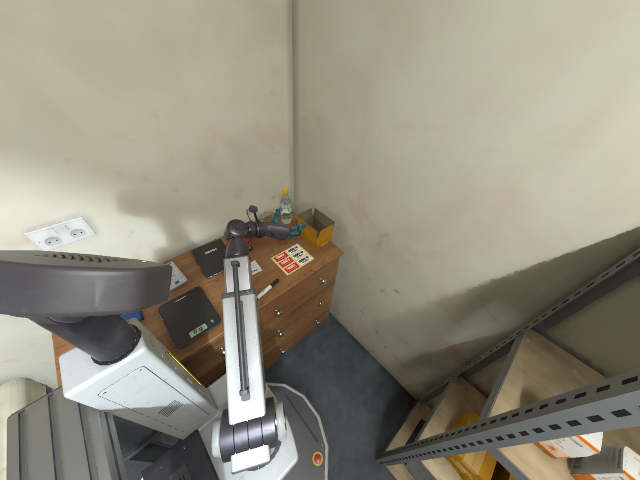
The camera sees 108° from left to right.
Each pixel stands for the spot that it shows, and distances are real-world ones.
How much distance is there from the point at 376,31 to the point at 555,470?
119.6 centimetres

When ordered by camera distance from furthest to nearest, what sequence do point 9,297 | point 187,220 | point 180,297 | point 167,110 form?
point 187,220 > point 180,297 > point 167,110 > point 9,297

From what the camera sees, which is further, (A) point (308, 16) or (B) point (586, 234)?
(A) point (308, 16)

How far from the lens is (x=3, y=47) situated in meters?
0.541

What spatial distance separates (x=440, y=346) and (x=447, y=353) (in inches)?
1.53

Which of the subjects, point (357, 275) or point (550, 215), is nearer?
point (550, 215)

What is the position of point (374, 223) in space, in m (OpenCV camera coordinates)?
(0.250, -0.076, 1.066)

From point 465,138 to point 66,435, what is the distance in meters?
1.051

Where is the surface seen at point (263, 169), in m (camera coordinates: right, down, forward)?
(-0.296, -0.370, 1.218)

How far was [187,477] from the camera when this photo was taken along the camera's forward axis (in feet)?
2.074

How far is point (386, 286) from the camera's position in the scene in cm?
119.7

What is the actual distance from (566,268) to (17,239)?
161.8 centimetres

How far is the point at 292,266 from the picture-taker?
44.85 inches

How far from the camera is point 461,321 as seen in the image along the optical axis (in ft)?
3.093

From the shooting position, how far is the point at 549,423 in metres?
0.391

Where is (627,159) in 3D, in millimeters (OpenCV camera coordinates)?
(620, -162, 468)

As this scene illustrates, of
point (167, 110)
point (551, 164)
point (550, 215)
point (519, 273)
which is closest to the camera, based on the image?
point (551, 164)

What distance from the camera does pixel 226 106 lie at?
0.932m

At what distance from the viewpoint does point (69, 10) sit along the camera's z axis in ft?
1.880

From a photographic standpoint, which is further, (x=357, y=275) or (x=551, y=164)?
(x=357, y=275)

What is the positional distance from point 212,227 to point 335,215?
646mm

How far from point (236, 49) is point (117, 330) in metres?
0.968

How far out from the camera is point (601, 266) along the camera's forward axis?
0.565m
